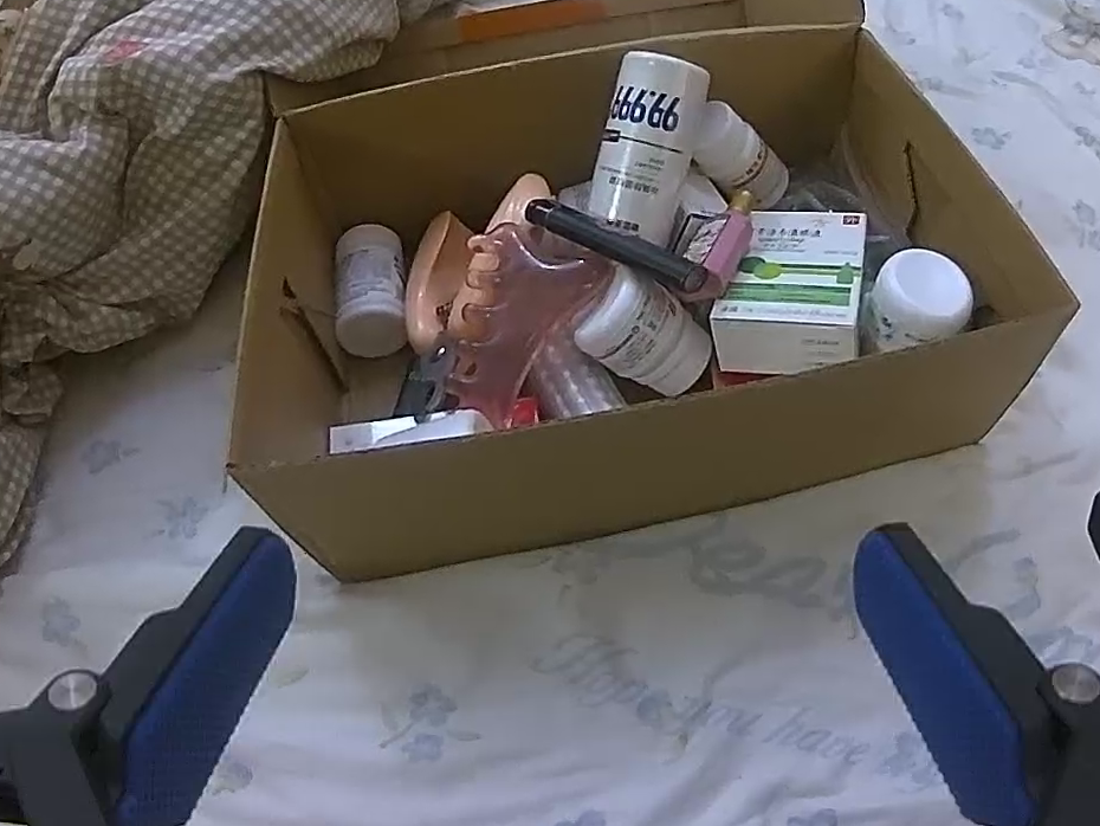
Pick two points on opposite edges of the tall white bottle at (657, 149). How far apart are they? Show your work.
True size: about 4.0 cm
Edge pixels: (601, 135), (692, 158)
Size in pixels = sqrt((692 - 601)^2 + (158 - 135)^2) = 94 px
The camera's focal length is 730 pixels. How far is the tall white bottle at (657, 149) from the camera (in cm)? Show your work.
Distance from the camera = focal length * true size / size in pixels = 730 * 4.0 / 94 = 31.1 cm
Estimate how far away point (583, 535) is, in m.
0.27
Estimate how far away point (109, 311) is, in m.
0.30
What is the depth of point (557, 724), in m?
0.23
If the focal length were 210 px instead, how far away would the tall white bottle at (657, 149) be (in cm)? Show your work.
Distance from the camera = focal length * true size / size in pixels = 210 * 4.0 / 94 = 8.9 cm
